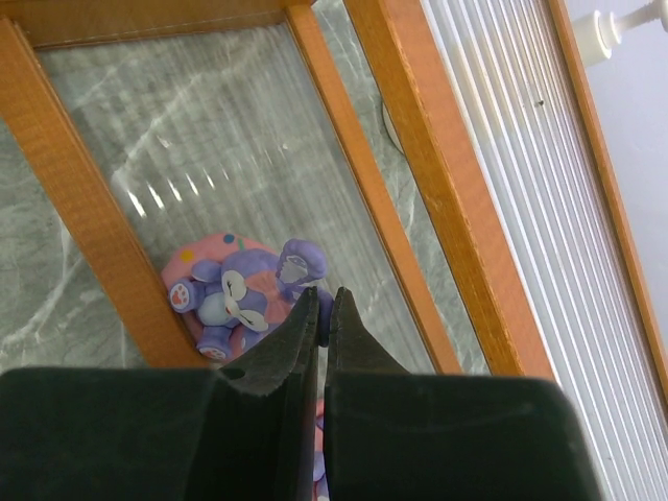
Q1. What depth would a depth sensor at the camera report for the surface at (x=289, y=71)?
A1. about 26.7 centimeters

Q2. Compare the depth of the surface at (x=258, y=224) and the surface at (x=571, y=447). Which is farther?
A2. the surface at (x=258, y=224)

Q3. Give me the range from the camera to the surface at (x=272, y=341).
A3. about 9.4 centimeters

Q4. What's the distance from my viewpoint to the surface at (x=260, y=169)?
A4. about 24.7 centimeters

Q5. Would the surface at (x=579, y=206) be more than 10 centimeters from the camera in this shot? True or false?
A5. true

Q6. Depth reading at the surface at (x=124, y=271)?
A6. about 16.9 centimeters

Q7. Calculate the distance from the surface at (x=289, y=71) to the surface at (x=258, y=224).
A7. about 10.6 centimeters

